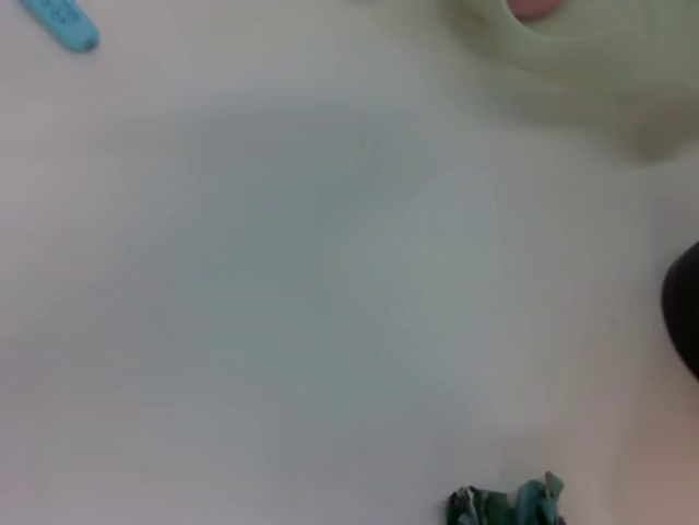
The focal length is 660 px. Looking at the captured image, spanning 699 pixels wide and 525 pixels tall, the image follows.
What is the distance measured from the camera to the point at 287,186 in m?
0.258

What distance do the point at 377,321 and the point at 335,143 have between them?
0.080 meters

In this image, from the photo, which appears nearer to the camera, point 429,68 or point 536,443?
point 536,443

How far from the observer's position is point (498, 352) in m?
0.242

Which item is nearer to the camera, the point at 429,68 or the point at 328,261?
the point at 328,261

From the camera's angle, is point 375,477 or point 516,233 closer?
point 375,477

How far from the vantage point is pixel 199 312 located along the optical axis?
0.739 ft

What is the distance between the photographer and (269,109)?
10.84 inches

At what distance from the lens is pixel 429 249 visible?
0.844 feet

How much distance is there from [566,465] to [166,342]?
0.140 m

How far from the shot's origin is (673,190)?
300 mm

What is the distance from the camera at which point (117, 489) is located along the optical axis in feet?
0.637

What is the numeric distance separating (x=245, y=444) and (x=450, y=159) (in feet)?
0.480

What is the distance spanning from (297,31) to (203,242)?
11.9 centimetres

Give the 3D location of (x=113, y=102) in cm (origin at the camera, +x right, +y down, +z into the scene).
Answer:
(-9.5, -6.3, 26.0)

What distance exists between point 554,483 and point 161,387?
13.3 centimetres

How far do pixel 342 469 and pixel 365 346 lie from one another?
0.141 feet

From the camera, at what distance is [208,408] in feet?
0.691

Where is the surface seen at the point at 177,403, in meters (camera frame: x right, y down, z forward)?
(-0.057, 0.044, 0.210)

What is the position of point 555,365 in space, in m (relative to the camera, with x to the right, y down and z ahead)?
(0.073, 0.037, 0.244)

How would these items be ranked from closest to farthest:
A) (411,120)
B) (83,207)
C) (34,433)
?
(34,433) → (83,207) → (411,120)

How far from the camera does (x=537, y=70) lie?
0.315 metres

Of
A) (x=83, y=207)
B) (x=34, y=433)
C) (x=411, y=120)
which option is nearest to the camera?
(x=34, y=433)
